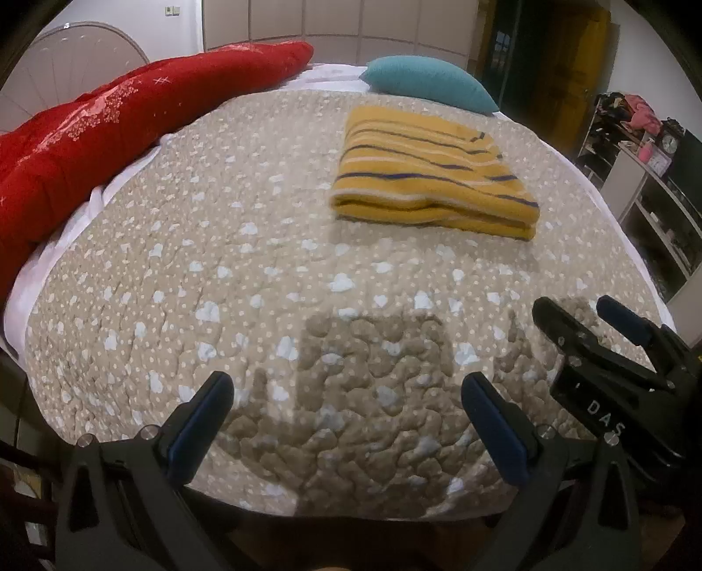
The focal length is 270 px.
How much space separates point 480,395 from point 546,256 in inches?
9.08

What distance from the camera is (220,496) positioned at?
10.9 cm

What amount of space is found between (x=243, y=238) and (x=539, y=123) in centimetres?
328.1

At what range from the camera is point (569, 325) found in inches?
4.23

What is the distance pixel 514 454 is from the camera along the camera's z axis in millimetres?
61

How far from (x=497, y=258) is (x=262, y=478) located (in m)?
0.253

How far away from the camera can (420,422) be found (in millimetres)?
140

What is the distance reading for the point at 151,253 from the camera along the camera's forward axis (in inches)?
7.88

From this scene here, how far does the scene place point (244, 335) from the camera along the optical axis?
160 mm

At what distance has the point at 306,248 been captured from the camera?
0.216m

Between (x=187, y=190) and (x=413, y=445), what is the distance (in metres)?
0.343

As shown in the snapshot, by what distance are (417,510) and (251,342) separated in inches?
5.73

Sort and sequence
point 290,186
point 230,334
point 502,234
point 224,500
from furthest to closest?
point 290,186, point 502,234, point 230,334, point 224,500

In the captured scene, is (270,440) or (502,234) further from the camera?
(502,234)

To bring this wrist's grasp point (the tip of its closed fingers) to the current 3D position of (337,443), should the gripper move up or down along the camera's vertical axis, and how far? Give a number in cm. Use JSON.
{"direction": "down", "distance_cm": 4.8}

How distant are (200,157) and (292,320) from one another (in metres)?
0.321

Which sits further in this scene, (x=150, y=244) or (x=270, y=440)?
(x=150, y=244)

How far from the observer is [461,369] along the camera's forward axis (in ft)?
0.519

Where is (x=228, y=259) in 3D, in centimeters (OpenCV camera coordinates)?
(-9.5, -2.7, 20.0)

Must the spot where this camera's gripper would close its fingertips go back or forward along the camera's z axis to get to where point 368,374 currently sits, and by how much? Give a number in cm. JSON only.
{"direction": "forward", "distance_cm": 2.3}

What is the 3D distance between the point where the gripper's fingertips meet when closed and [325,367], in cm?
2.8

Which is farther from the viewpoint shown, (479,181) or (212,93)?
(212,93)

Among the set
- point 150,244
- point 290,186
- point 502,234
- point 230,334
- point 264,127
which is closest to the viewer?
point 230,334

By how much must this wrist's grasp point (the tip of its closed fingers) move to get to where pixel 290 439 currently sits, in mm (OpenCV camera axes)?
(-31, 47, 3)

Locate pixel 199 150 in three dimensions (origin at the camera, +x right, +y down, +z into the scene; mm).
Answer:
(-231, -224, 333)

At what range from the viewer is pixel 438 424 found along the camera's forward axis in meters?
0.140

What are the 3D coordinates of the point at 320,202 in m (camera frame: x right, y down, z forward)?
(-0.026, -0.091, 0.258)
